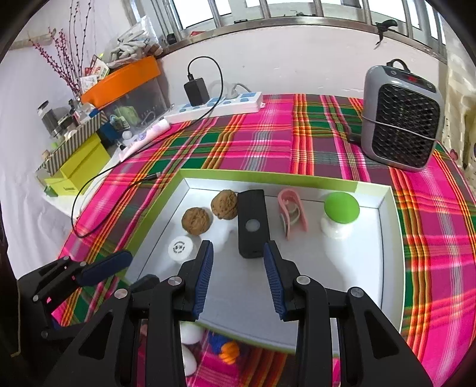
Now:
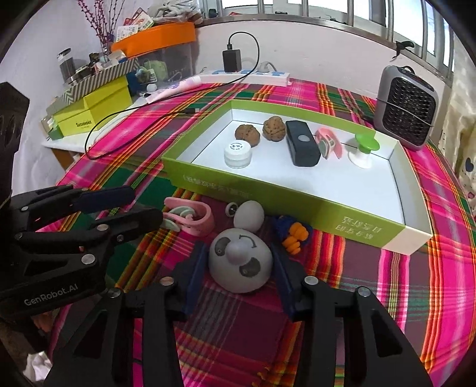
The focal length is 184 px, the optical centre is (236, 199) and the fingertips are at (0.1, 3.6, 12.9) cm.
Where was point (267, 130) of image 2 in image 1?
[215, 213]
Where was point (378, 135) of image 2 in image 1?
[359, 185]
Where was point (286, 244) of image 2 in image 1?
[221, 357]
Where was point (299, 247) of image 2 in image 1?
[233, 360]
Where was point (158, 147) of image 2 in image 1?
[125, 232]
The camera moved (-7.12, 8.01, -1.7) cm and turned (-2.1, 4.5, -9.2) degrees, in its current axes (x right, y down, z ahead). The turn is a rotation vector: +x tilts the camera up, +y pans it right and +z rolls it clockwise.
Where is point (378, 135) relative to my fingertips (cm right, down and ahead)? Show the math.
In image 1: (359, 185)
Lens distortion: too large to triangulate
Estimated depth ≈ 16.8 cm
Right of the camera ≈ 17.7 cm
Down from the camera ≈ -8.1 cm
From the fingertips = (right, down, depth) − fingertips = (17.7, -8.1, 16.8) − (0.1, 3.6, 12.9) = (17.6, -11.7, 3.9) cm
If I closed now, would that point be between the fingertips? no
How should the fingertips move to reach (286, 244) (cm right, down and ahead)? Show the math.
In image 1: (221, 357)
Lens distortion: too large to triangulate
Estimated depth ≈ 11.8 cm
Right of the camera = (x − centre x) × depth ÷ focal length = (286 − 236) × 11.8 ÷ 184 = 3.2 cm
Down from the camera = (y − centre y) × depth ÷ focal length = (244 − 199) × 11.8 ÷ 184 = 2.9 cm
From the fingertips = (right, down, depth) − fingertips = (3.2, 2.9, 11.8) − (0.1, 3.6, 12.9) = (3.1, -0.7, -1.1) cm
If I closed now, would that point be between the fingertips? maybe
